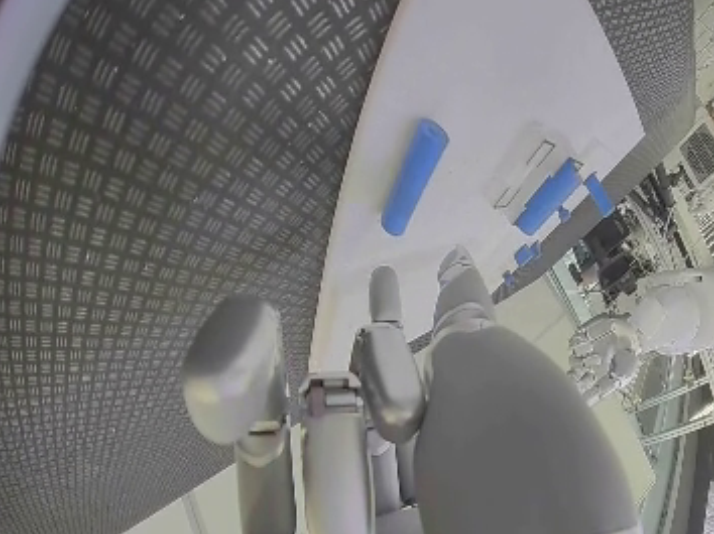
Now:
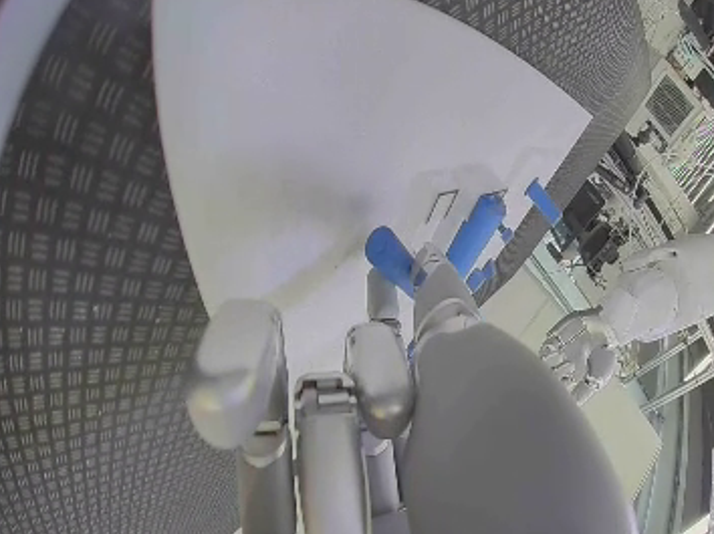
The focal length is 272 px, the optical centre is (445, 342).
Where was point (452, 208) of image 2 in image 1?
[544, 159]
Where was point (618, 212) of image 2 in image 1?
[642, 244]
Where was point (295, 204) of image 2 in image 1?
[459, 83]
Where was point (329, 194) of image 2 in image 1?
[480, 92]
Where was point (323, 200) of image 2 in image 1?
[475, 94]
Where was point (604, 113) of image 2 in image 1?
[656, 132]
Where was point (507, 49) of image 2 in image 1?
[609, 45]
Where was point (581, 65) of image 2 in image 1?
[648, 82]
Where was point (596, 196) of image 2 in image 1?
[622, 225]
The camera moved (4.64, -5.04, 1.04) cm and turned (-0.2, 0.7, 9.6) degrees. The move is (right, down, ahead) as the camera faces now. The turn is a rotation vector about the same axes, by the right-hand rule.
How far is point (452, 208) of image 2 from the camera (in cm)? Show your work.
Same point in image 1: (544, 159)
Lens distortion: too large to triangulate
Depth: about 16.3 cm
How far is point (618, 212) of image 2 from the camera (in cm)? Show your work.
Same point in image 1: (642, 244)
Lens distortion: too large to triangulate
Depth: about 143.4 cm
